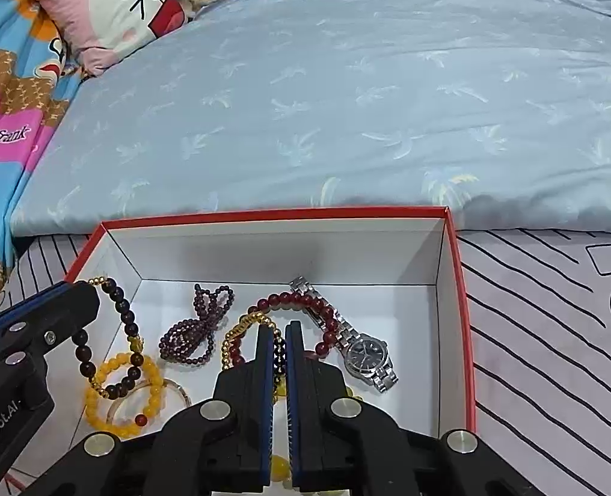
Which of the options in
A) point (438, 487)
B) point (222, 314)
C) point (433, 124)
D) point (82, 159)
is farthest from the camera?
point (82, 159)

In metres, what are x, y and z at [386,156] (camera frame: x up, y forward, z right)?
(0.069, 0.271, 0.062)

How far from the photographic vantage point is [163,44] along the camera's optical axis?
66.9 cm

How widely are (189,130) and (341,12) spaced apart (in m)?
0.429

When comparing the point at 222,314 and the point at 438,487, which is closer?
the point at 438,487

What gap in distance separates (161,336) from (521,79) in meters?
0.431

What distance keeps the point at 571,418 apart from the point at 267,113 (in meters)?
0.352

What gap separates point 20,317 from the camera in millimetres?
105

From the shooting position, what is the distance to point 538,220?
0.224 metres

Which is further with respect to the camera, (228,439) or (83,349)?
(83,349)

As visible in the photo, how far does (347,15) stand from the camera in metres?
0.563

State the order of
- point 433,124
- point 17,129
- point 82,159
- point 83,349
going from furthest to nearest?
1. point 17,129
2. point 82,159
3. point 433,124
4. point 83,349

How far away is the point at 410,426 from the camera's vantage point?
17.4cm

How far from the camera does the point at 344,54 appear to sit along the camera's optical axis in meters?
0.429

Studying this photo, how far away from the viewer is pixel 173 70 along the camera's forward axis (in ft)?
1.694

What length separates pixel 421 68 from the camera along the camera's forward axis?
0.370 metres

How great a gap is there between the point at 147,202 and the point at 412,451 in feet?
0.914

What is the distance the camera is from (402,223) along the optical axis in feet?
0.644

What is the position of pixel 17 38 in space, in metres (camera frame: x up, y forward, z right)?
(0.416, 0.480, -0.558)

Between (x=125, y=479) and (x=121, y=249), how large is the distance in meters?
0.223

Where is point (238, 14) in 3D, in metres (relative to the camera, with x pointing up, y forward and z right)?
(0.520, 0.703, -0.141)

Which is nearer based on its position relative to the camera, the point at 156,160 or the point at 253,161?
the point at 253,161

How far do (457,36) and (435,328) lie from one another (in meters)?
0.438
